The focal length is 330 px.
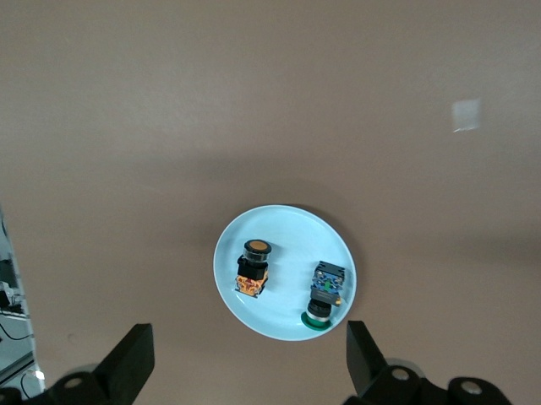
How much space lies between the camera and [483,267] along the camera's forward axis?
361 mm

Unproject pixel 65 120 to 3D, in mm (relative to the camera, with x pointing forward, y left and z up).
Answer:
(476, 304, 126)

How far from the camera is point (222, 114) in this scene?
0.406 metres

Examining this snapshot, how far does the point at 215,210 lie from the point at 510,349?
0.390m

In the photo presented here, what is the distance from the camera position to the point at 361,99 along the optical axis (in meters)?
0.357

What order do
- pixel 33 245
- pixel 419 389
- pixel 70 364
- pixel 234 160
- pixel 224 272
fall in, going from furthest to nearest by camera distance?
pixel 70 364, pixel 33 245, pixel 224 272, pixel 234 160, pixel 419 389

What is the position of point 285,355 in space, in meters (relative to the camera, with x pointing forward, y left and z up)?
(0.462, -0.017, -0.212)

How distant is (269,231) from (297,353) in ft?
0.591

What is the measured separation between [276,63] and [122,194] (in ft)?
0.945

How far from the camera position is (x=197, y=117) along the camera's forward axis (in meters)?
0.416

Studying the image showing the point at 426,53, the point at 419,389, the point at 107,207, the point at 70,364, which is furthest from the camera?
the point at 70,364

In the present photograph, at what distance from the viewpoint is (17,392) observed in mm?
100

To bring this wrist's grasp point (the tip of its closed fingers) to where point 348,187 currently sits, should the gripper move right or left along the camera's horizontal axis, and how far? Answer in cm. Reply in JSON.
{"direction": "right", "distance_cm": 9.9}

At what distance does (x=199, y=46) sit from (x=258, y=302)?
33.8 cm

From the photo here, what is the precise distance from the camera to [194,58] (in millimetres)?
399

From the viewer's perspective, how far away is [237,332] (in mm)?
476

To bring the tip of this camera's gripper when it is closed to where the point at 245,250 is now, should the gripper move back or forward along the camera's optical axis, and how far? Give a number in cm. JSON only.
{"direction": "forward", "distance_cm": 24.1}

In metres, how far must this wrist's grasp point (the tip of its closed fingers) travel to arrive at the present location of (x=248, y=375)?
0.377

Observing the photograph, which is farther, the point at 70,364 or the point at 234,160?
the point at 70,364

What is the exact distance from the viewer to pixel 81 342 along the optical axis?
0.575 meters

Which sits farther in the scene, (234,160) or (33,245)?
(33,245)

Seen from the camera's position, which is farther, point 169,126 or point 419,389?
point 169,126

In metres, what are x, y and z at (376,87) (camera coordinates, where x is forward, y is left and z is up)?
(0.350, -0.111, 0.128)

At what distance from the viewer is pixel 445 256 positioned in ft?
1.215

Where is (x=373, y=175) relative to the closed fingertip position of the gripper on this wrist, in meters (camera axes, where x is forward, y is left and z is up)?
(0.208, -0.124, 0.097)

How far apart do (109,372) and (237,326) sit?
0.378m

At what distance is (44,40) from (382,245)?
0.533m
